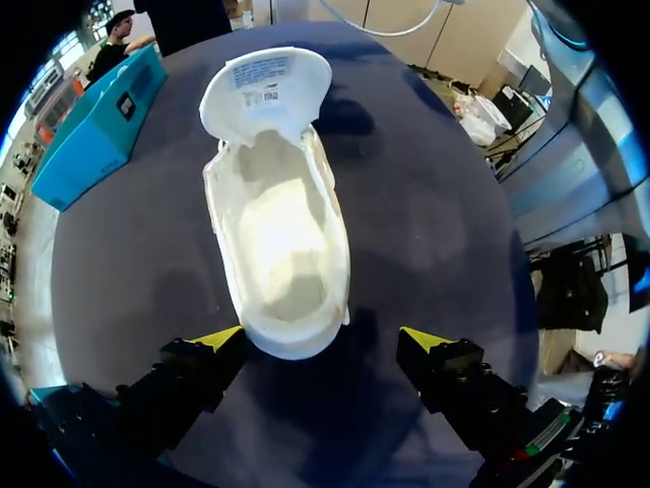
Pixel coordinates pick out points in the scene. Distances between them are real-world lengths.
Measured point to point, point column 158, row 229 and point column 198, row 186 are 3.0 in apart.
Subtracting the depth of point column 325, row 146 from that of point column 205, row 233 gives -1.7 in.
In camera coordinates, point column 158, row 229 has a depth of 8.6 in.
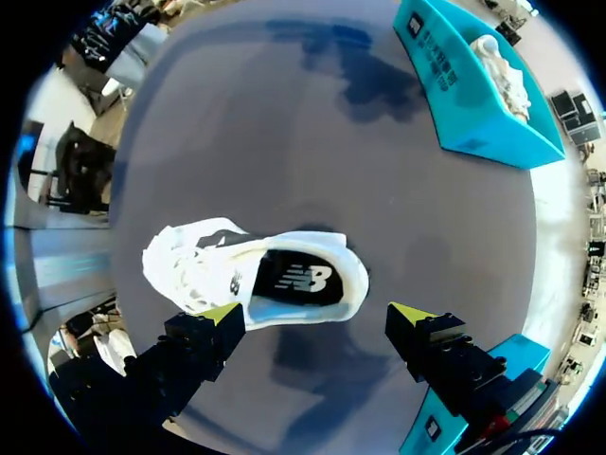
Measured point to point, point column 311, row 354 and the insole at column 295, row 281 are 5.2 in apart.
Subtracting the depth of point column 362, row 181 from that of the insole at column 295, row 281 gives -1.6 in.
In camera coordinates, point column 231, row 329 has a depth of 3.5 in.
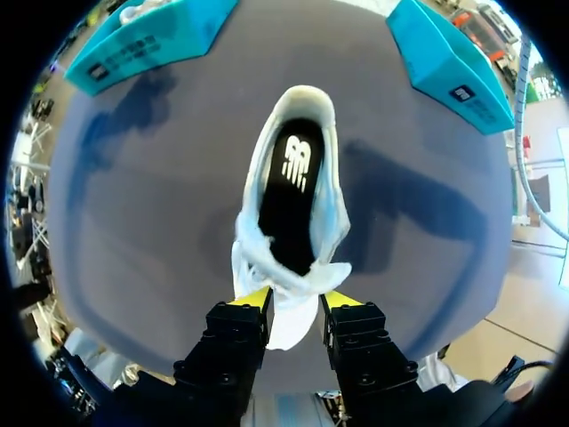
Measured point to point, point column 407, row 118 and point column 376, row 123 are 3.1 in apart.
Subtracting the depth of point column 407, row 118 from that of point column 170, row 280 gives -1.6 in.
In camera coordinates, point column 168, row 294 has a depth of 8.7 in.
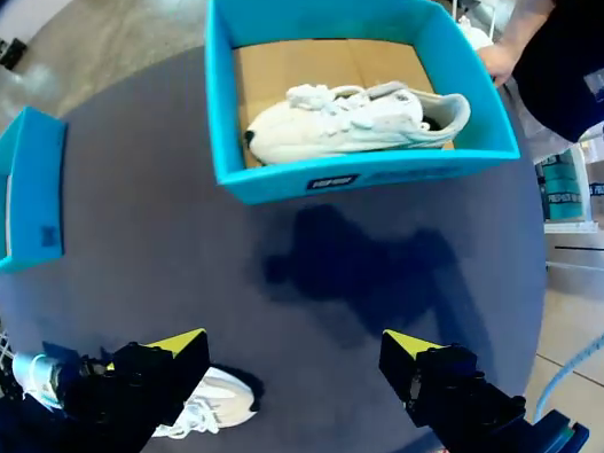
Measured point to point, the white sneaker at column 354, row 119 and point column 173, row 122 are 11.1 in apart.
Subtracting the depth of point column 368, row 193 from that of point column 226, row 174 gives -5.8 in.
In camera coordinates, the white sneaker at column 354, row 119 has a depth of 9.3 in.
